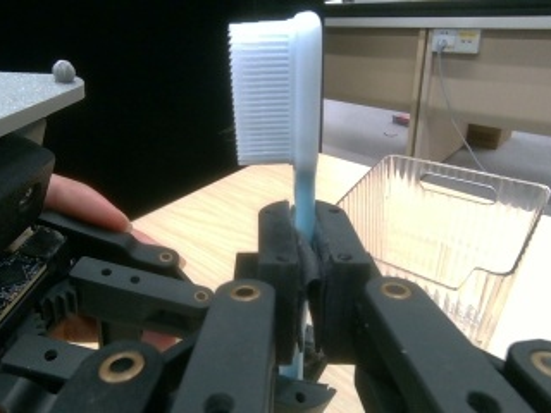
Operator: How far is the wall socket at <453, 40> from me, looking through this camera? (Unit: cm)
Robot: 143.4 cm
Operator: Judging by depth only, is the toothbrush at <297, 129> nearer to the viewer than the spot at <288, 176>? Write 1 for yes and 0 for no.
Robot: 1
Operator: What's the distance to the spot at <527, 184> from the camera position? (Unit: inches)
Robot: 9.5 in
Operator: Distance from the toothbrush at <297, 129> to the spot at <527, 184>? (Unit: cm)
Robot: 22.2 cm
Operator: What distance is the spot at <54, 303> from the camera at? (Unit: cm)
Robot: 11.9 cm
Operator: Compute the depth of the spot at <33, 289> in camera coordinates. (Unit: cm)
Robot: 11.2 cm
